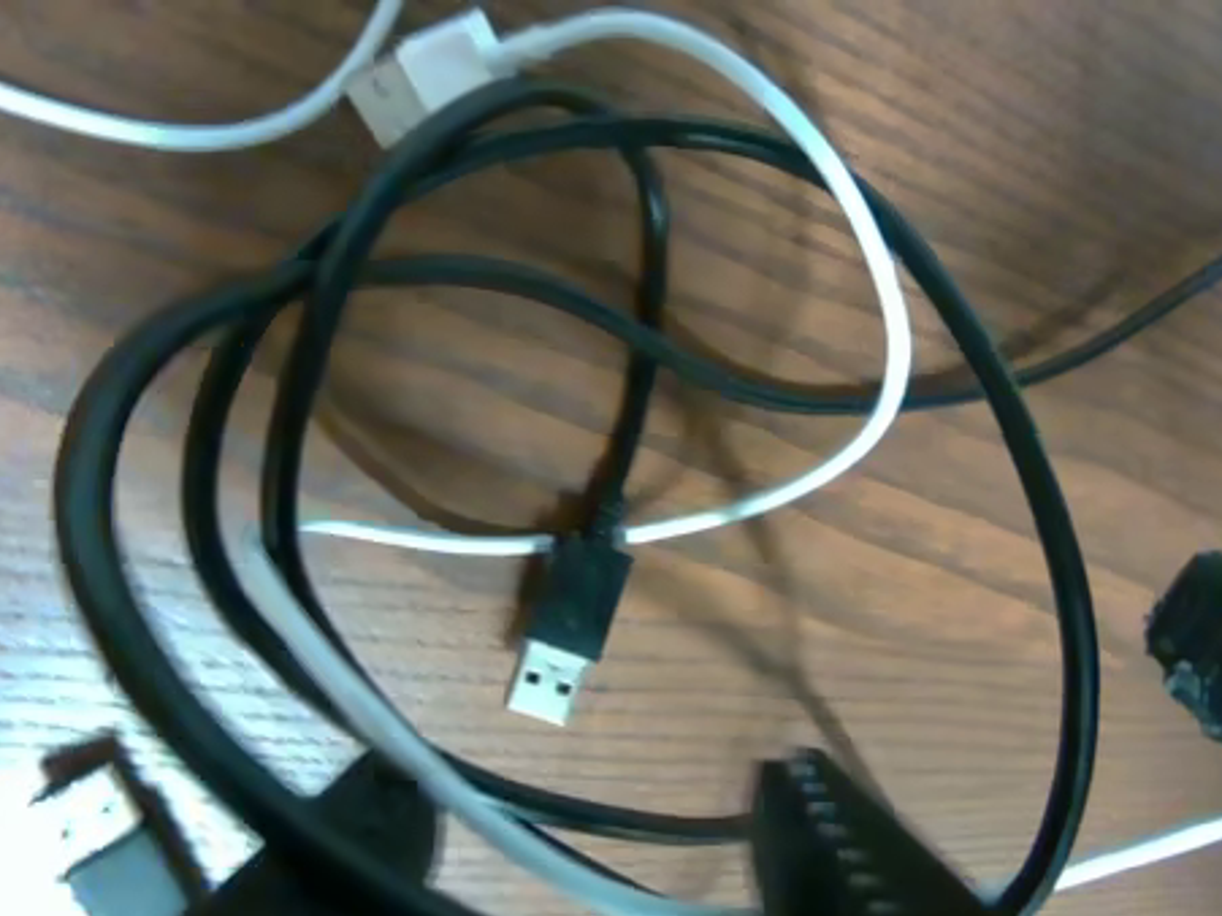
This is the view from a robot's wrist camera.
Side to side, the width of the plug located at (586, 567) is about 0.015m.
Relative to the camera, the plug located at (586, 567) sits at a depth of 0.164m.
